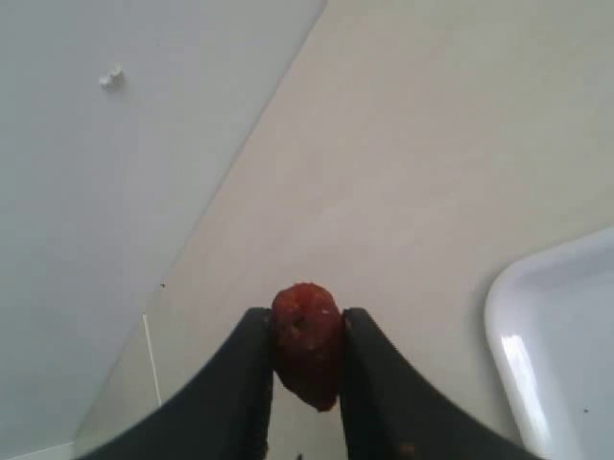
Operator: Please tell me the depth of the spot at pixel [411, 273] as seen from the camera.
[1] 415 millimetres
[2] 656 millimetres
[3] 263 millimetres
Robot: [3]
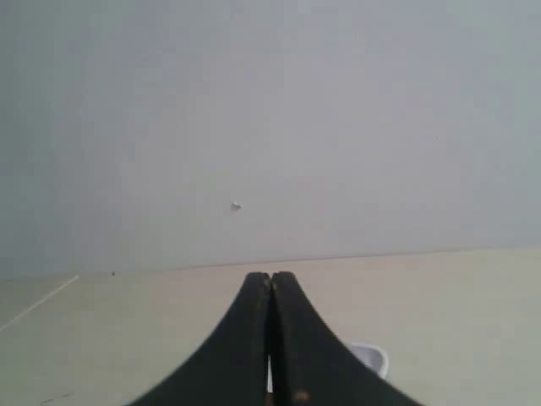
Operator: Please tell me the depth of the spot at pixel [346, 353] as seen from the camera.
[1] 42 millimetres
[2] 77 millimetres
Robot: [2]
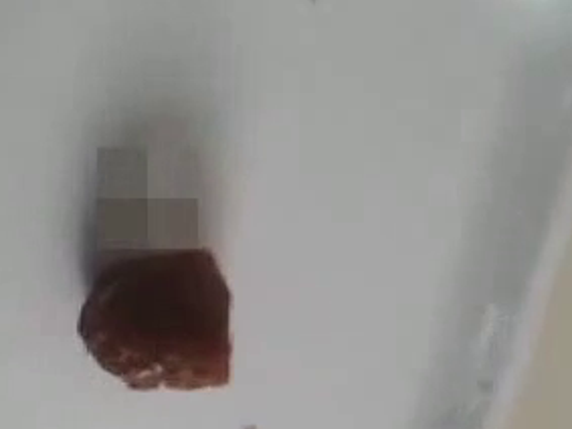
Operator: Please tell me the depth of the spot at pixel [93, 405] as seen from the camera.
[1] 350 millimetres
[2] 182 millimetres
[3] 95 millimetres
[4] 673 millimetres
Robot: [2]
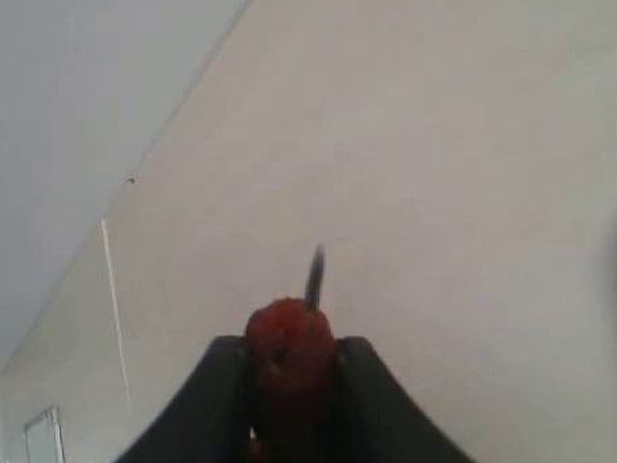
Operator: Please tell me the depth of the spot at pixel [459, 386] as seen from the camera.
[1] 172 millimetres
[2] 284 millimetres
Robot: [2]
